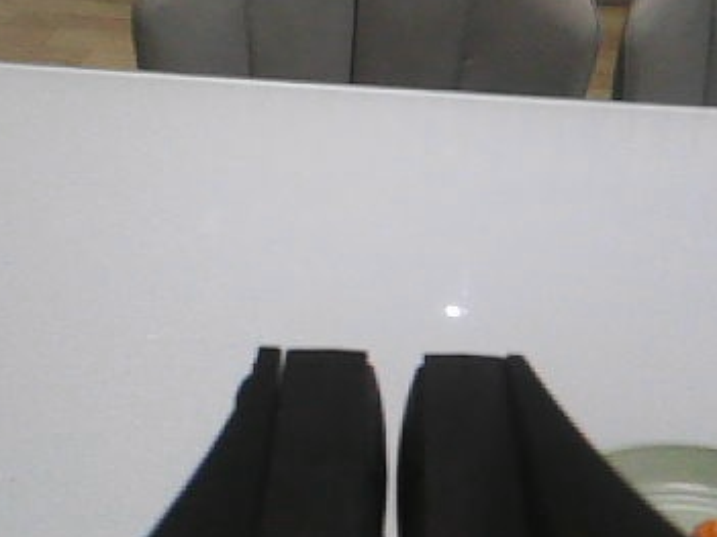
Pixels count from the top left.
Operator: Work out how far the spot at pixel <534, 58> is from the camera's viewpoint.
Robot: 1053 mm
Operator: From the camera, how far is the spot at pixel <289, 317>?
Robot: 590 mm
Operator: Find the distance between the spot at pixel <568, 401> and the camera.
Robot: 543 mm
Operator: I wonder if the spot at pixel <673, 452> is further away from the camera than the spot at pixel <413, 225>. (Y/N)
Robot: N
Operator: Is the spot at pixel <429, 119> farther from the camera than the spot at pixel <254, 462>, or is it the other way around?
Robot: the spot at pixel <429, 119>
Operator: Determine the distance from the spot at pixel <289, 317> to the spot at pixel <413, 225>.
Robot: 134 mm
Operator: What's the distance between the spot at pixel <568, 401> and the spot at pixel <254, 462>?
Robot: 469 mm
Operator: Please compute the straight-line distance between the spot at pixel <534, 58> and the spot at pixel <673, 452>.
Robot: 658 mm
